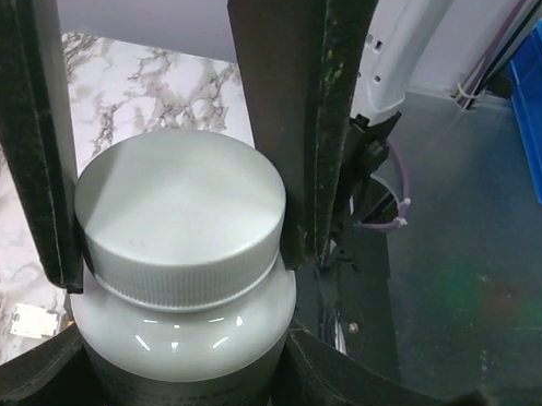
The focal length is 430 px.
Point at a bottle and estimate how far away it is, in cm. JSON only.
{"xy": [183, 312], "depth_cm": 7.5}
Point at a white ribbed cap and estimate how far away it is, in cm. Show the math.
Position in the image: (180, 206)
Opposite edges: (79, 220), (282, 220)
Span in pixels = 282 - 79 = 203 px
Actual span ≈ 3.5 cm
Distance = focal length * actual span / span in pixels = 430 * 3.5 / 203 = 7.4 cm
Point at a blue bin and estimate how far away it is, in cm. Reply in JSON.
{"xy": [532, 64], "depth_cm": 67.2}
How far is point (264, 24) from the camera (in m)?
0.075
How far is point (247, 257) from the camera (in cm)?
7.0
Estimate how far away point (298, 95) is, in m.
0.067
